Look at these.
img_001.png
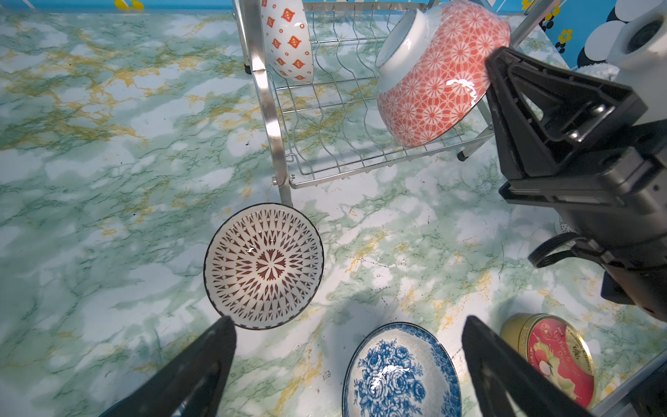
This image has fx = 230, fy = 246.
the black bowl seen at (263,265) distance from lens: 27.6 cm
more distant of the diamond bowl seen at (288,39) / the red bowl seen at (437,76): the diamond bowl
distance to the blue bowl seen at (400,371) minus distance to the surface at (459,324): -4.4 cm
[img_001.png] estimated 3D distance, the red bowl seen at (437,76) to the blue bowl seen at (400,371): 28.8 cm
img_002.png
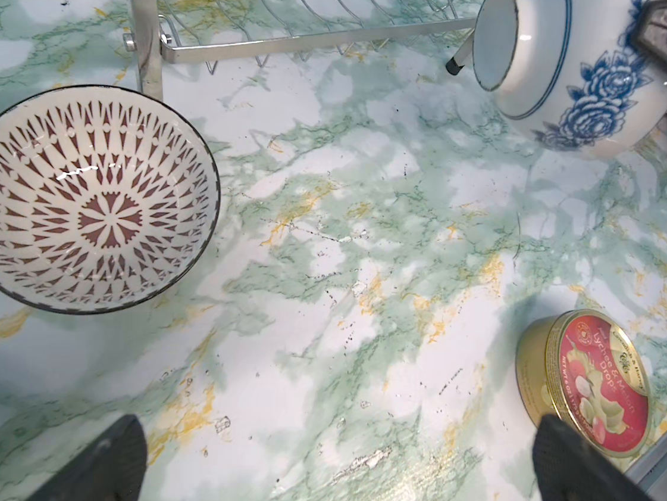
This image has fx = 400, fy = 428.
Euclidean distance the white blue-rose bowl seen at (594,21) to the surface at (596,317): 24.9 cm
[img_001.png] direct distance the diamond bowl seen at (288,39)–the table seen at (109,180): 27.1 cm
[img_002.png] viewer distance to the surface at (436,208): 35.6 cm
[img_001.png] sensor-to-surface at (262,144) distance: 34.5 cm
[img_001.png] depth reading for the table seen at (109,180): 28.6 cm
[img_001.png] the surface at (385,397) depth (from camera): 25.8 cm
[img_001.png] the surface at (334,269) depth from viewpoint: 30.4 cm
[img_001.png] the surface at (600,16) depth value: 58.8 cm
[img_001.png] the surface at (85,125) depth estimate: 30.4 cm
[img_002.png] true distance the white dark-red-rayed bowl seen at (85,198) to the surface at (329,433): 20.2 cm
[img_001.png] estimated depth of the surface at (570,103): 15.3 cm
